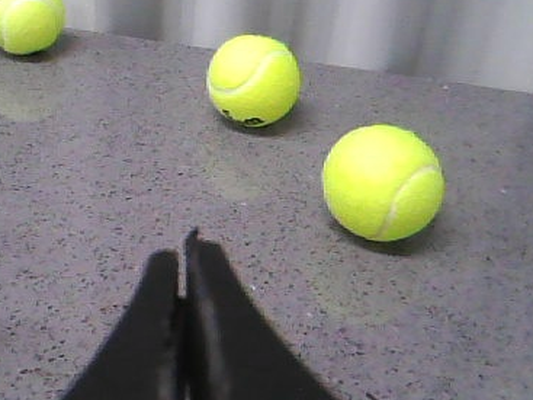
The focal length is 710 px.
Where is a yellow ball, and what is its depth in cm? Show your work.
Position in the image: (384, 178)
Edges: (323, 183), (443, 183)
Size in the image = 443 − 323 = 120 px
Physical size ≈ 6.5 cm
Distance = focal length × physical size / size in the image = 710 × 6.5 / 120 = 38.5 cm
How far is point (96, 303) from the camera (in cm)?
36.2
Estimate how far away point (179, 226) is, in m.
0.421
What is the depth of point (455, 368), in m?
0.344
